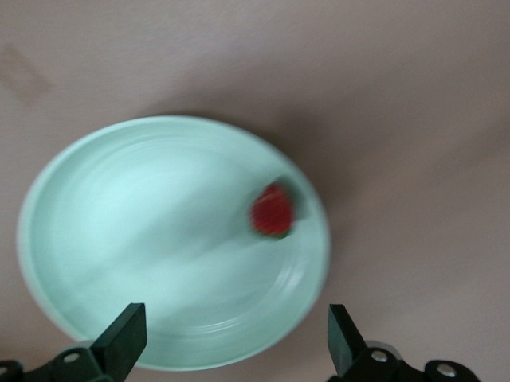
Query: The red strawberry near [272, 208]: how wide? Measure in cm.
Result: 2.7 cm wide.
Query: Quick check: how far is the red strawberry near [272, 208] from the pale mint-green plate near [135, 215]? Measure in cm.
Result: Close to 9.5 cm.
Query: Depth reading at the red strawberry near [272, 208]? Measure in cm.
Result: Its depth is about 19.9 cm.
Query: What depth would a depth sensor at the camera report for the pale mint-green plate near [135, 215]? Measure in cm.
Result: It's 21.4 cm away.
